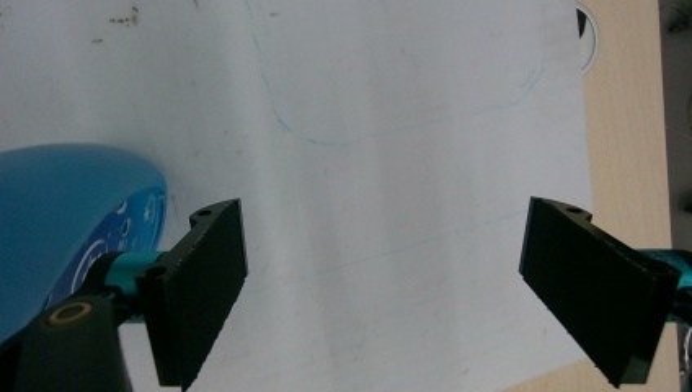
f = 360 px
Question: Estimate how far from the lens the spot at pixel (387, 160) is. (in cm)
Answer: The spot at pixel (387, 160) sits about 21.2 cm away.

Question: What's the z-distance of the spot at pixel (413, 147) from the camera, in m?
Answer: About 0.214 m.

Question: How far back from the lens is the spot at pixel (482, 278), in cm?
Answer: 23.7 cm.

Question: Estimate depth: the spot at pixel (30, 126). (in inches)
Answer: 6.8 in or so.

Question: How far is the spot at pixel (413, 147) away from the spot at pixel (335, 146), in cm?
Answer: Around 4.8 cm.

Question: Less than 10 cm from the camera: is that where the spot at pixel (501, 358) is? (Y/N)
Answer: N

